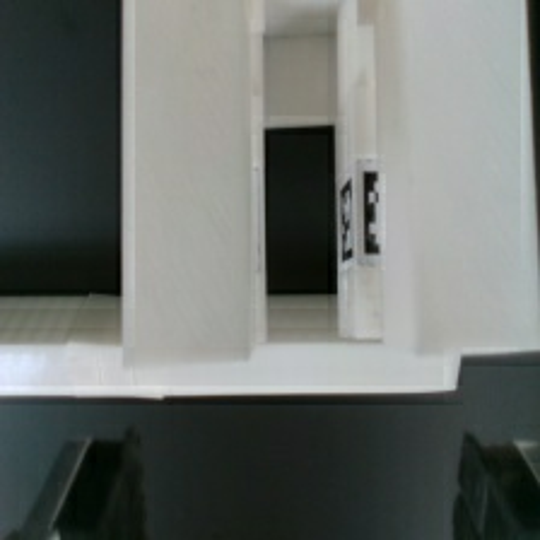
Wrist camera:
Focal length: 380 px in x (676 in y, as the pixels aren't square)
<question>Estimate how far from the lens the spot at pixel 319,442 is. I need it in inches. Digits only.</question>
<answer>10.6</answer>
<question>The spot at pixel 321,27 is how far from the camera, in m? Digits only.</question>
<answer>0.192</answer>
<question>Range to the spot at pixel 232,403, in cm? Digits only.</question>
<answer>26.0</answer>
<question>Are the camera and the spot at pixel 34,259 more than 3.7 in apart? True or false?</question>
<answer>True</answer>
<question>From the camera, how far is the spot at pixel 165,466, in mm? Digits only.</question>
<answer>275</answer>
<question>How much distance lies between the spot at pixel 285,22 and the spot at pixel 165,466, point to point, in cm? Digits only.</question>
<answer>19.2</answer>
